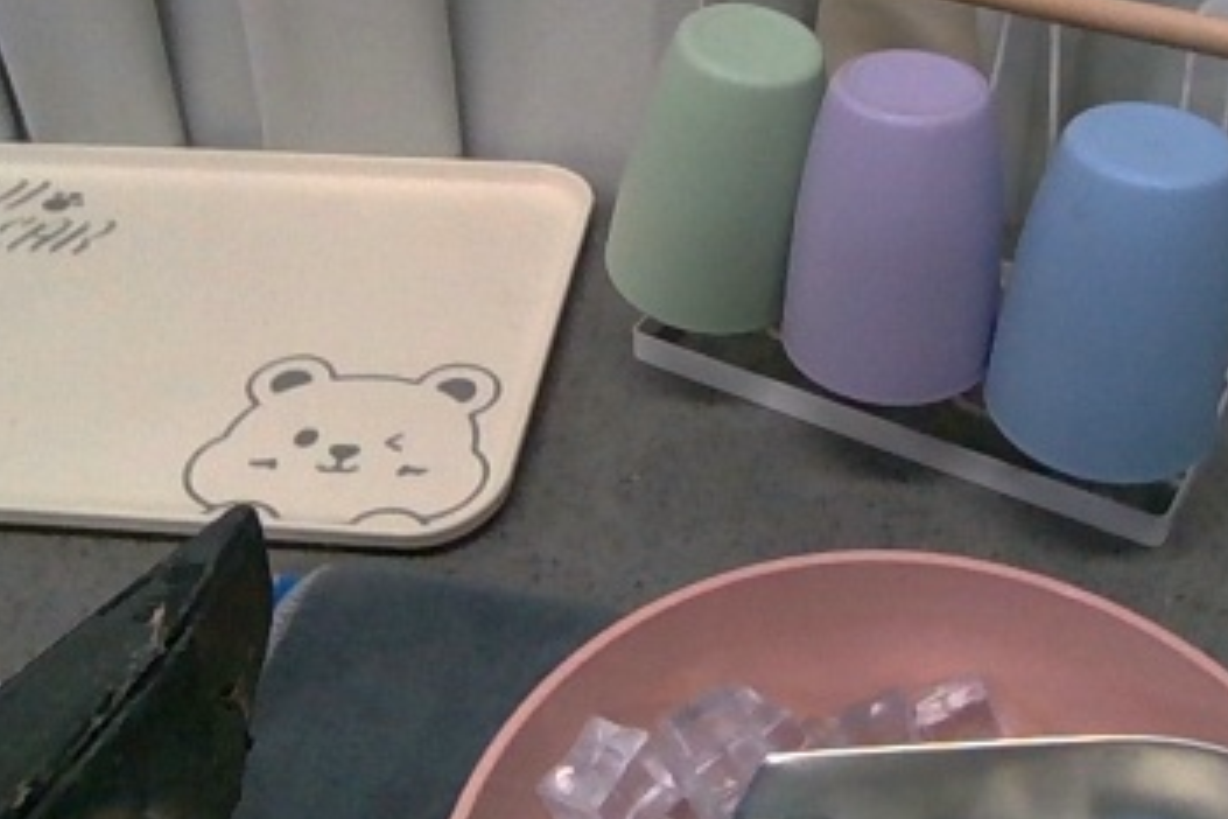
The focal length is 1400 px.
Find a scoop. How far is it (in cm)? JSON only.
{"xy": [1222, 803], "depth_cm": 28.8}
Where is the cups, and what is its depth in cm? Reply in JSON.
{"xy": [904, 232], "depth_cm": 45.6}
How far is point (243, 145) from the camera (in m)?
0.750
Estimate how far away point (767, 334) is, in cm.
56.7
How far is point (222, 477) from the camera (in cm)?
53.4
